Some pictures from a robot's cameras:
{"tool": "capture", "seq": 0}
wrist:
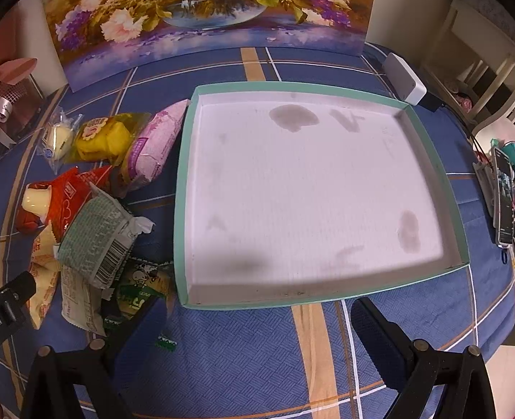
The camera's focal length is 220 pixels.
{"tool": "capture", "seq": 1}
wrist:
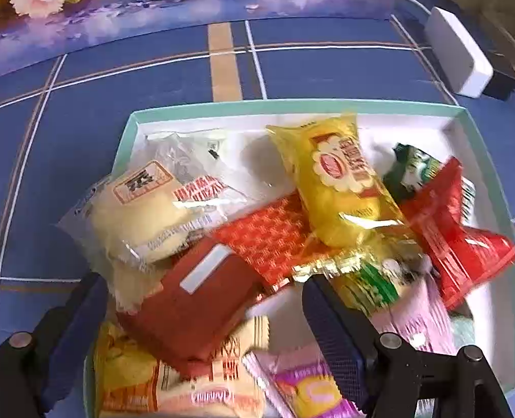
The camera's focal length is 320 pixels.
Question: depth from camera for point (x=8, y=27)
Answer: 25.9 cm

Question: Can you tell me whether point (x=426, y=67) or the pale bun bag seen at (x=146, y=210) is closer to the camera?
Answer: the pale bun bag seen at (x=146, y=210)

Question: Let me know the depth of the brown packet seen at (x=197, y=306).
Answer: 14.5 cm

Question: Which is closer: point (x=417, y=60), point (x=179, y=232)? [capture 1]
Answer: point (x=179, y=232)

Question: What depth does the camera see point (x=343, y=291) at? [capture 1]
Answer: 17.2 cm

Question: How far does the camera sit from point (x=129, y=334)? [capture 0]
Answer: 6.4 cm

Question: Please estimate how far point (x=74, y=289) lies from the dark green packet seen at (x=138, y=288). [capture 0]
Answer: 6.8 cm

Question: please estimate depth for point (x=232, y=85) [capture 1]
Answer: 27.7 cm

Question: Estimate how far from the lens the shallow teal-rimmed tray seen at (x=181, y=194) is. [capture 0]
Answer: 17.2 cm

